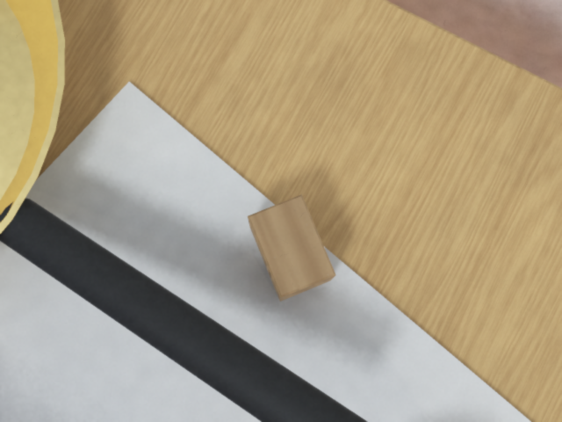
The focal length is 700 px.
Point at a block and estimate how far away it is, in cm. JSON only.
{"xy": [291, 247], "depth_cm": 30.2}
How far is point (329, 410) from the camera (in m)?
0.257
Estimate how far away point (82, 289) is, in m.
0.284
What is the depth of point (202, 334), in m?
0.270
